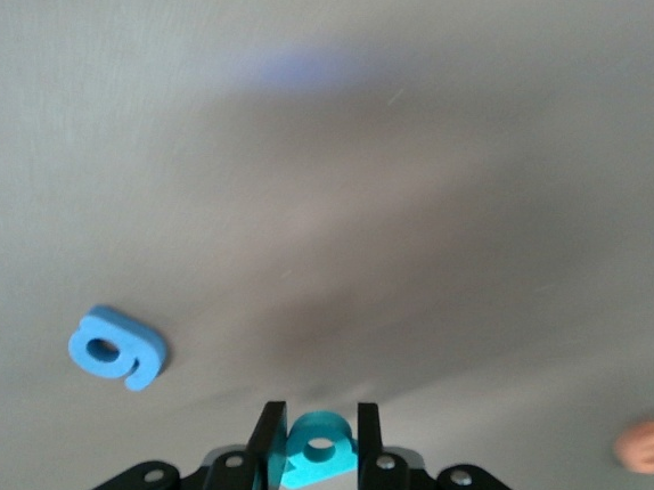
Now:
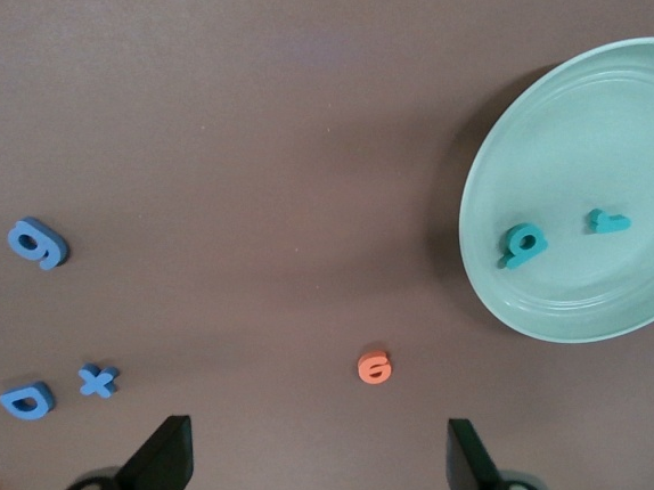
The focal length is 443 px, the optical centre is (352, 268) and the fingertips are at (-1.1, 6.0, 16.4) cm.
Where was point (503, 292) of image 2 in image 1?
out of view
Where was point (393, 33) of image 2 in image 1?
out of view
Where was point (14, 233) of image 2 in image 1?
[78, 338]
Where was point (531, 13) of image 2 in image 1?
out of view
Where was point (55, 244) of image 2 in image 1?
[148, 345]
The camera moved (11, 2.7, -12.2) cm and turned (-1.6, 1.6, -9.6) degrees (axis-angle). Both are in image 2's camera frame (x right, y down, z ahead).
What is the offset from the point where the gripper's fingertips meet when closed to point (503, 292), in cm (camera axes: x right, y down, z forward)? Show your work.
Match in image 1: out of view, so can't triangulate
Depth by eye ≈ 31.4 cm
Right of the camera = (x - centre x) * depth / focal length = (503 - 352) * 31.4 / 443 = 10.7 cm
Down from the camera = (y - centre y) * depth / focal length = (292 - 268) * 31.4 / 443 = 1.7 cm
Offset = (right, down, depth) - fingertips = (10.7, 1.7, 31.4) - (-1.1, 6.0, 16.4) = (11.8, -4.3, 15.0) cm
Between the fingers? no
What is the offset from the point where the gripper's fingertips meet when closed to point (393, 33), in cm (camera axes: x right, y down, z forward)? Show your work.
Match in image 1: out of view, so can't triangulate
Depth by eye ≈ 25.5 cm
Right of the camera ≈ 2.4 cm
Down from the camera ≈ -13.7 cm
Offset = (right, down, depth) - fingertips = (2.4, -13.7, 25.5) - (-1.1, 6.0, 16.4) = (3.5, -19.7, 9.1) cm
Between the fingers? no
